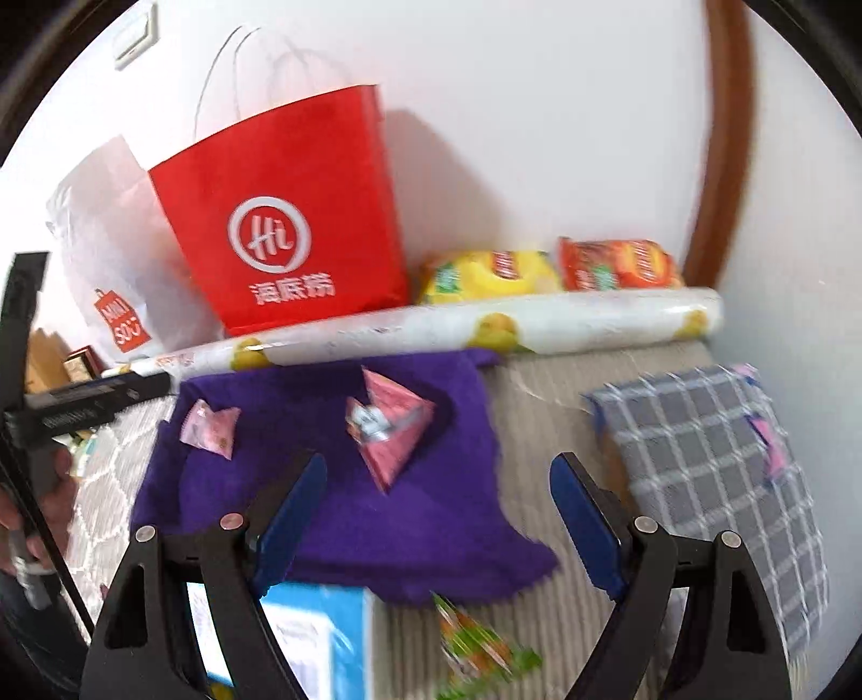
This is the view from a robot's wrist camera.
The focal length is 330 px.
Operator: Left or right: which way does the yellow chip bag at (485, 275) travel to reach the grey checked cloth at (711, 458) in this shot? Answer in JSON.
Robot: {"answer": "right"}
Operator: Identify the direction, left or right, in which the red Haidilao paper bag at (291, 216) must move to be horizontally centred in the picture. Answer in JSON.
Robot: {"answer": "right"}
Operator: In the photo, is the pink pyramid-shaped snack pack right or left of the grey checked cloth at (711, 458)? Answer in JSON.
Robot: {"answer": "left"}
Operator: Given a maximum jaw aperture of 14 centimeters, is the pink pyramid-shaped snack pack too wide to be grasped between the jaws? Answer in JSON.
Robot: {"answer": false}
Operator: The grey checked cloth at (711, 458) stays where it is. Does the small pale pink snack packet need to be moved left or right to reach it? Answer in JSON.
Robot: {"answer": "right"}
